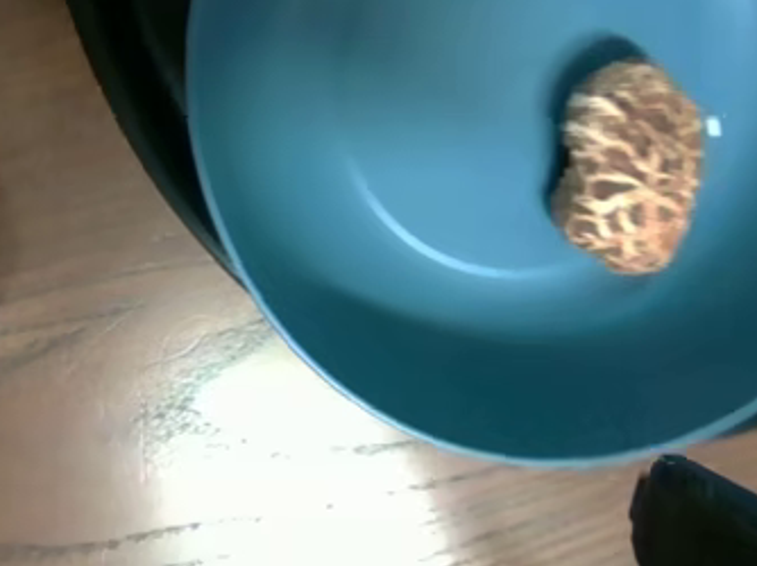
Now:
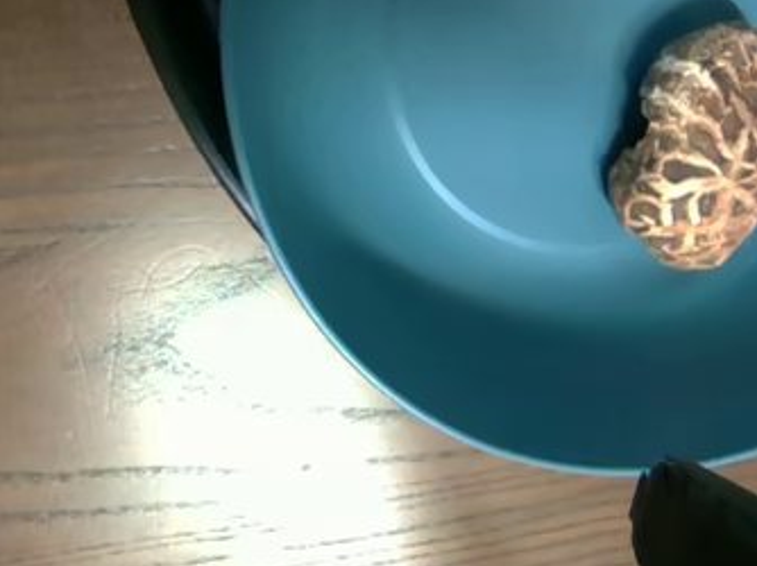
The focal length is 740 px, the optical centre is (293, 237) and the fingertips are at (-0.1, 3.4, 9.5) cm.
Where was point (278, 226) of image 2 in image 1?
[263, 284]
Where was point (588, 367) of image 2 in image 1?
[561, 374]
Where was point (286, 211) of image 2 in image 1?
[269, 271]
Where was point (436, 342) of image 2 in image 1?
[422, 370]
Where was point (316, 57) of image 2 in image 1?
[277, 138]
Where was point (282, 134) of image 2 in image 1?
[257, 207]
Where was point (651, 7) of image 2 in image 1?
[560, 55]
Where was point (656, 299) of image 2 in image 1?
[613, 304]
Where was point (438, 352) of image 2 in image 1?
[424, 377]
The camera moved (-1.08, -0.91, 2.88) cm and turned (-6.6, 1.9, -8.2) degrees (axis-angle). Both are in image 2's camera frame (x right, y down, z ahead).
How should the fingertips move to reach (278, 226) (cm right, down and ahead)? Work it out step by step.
Match in image 1: (263, 284)
Lens distortion: small
Corrected for the turn = (263, 284) rotated by (6.6, -1.9, 8.2) degrees = (238, 192)
Disparity in x = 238 - 278 = -40 px
Pixels from centre = 238 - 293 = -55 px
Depth = (focal length * move right - pixels from centre * move ahead) / disparity = (740 * (-1.08) - (-55) * 2.88) / (-40) = (-799.2 - (-158.4)) / (-40) = -640.8 / (-40) = 16.0 cm
Right of the camera = (x - centre x) * depth / focal length = (278 - 293) * 16.0 / 740 = -0.3 cm
Down from the camera = (y - centre y) * depth / focal length = (226 - 237) * 16.0 / 740 = -0.2 cm
Offset = (right, down, depth) - fingertips = (-0.3, -0.2, 16.0) - (-0.1, 3.4, 9.5) = (-0.2, -3.6, 6.5) cm
Would the fingertips close on that exact spot? no
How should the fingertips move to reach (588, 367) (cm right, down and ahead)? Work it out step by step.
Match in image 1: (561, 374)
Lens distortion: small
Corrected for the turn = (561, 374) rotated by (6.6, -1.9, 8.2) degrees = (514, 320)
Disparity in x = 514 - 588 = -74 px
Pixels from centre = 514 - 293 = 221 px
Depth = (focal length * move right - pixels from centre * move ahead) / disparity = (740 * (-1.08) - 221 * 2.88) / (-74) = (-799.2 - 636.48) / (-74) = -1435.68 / (-74) = 19.4 cm
Right of the camera = (x - centre x) * depth / focal length = (588 - 293) * 19.4 / 740 = 7.7 cm
Down from the camera = (y - centre y) * depth / focal length = (367 - 237) * 19.4 / 740 = 3.4 cm
Offset = (right, down, depth) - fingertips = (7.7, 3.4, 19.4) - (-0.1, 3.4, 9.5) = (7.8, 0.0, 9.9) cm
Would the fingertips close on that exact spot? no
